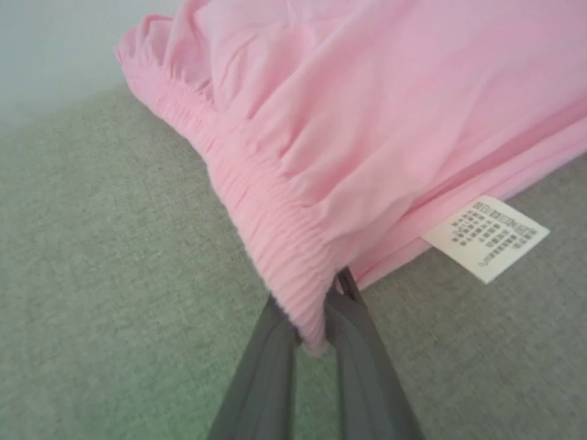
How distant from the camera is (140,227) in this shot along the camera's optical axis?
132 millimetres

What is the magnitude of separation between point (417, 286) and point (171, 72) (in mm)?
148

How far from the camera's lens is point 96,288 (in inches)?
4.71

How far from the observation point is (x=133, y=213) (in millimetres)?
137

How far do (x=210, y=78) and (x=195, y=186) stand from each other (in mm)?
52

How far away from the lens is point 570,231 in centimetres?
11.0

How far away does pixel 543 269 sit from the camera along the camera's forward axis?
0.104m

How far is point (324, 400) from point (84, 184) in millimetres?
143

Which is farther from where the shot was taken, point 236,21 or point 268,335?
point 236,21

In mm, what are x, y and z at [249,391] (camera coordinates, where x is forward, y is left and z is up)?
(59, 9, -34)

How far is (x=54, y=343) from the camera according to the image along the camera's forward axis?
111mm

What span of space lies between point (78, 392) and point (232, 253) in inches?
2.65

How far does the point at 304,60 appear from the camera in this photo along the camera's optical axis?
14.5 cm

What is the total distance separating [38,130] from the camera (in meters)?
0.179

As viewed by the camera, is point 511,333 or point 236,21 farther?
point 236,21

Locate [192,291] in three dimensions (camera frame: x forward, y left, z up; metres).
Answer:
(0.114, 0.037, -0.027)

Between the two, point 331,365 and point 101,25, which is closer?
point 331,365
